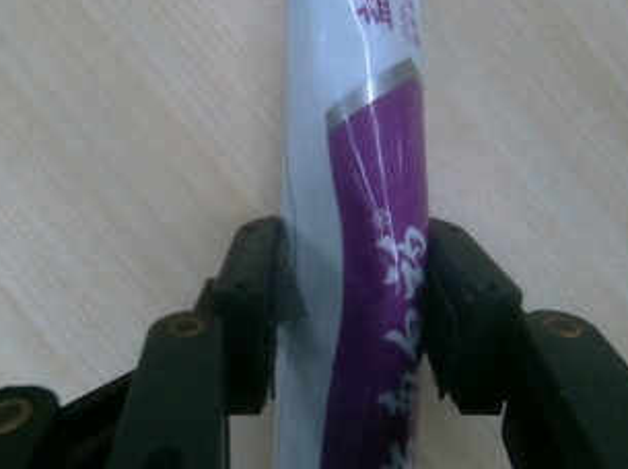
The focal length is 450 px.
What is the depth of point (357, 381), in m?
0.078
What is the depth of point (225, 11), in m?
0.119
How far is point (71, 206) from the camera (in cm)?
12.0
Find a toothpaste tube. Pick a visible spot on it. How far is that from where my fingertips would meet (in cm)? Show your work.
Where the fingertips would meet: pixel (339, 248), depth ≈ 11.2 cm
Toothpaste tube: pixel (355, 210), depth ≈ 7.9 cm
Ahead = object depth - fingertip depth = 7.9 - 11.2 = -3.3 cm
Right of the fingertips ≈ 0.0 cm
Down from the fingertips ≈ -0.8 cm
Straight-line distance = √(ahead² + right² + down²) = √((-3.3)² + 0.0² + (-0.8)²) = 3.4 cm
